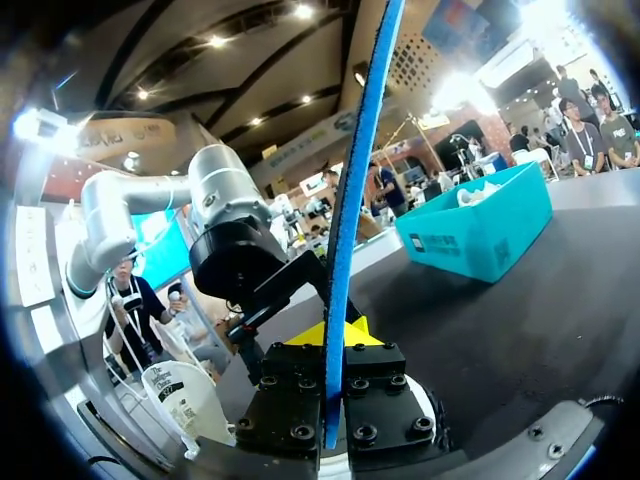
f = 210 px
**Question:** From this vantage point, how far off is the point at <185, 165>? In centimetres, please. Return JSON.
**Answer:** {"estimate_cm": 365.1}

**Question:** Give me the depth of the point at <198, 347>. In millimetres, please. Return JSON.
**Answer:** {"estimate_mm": 1535}

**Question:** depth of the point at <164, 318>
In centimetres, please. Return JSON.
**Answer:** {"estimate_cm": 106.0}

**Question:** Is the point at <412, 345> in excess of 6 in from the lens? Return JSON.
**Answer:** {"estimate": true}

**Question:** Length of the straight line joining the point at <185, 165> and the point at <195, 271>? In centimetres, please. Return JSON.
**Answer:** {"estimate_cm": 515.7}

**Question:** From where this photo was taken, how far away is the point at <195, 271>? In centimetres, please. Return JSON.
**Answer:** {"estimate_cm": 13.4}

